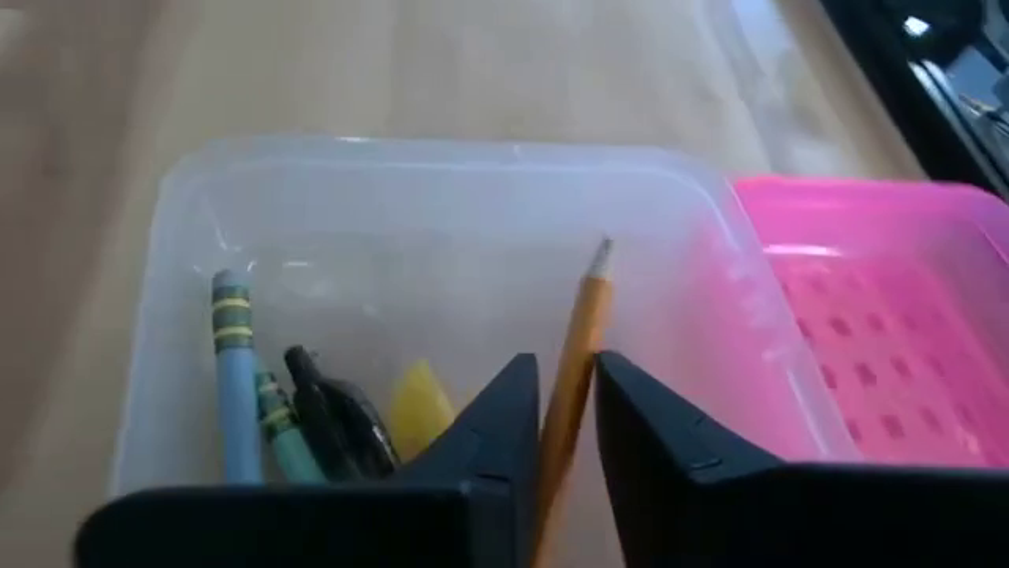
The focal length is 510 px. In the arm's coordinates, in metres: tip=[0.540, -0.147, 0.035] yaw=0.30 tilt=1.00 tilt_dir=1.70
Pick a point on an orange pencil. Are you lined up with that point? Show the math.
Orange pencil: pixel (587, 317)
Going straight down, the gripper lands at: (525, 421)
Error right in the picture ≈ 0.002 m
Error up in the picture ≈ 0.008 m
Picture right, in the arm's axes = (cos(yaw), sin(yaw)) = (cos(0.30), sin(0.30)) = (0.955, 0.296)
Picture up, in the arm's axes = (-sin(yaw), cos(yaw)) = (-0.296, 0.955)
Move = error right × picture right + error up × picture up = 0.002 × (0.955, 0.296) + 0.008 × (-0.296, 0.955) = (0.000, 0.008) m
Target = tip + move = (0.540, -0.147) + (0.000, 0.008) = (0.540, -0.139) m
Distance to move = √(0.000² + 0.008²) = 0.008 m
Lined up (within 0.02 m)? 0.008 < 0.02, so yes
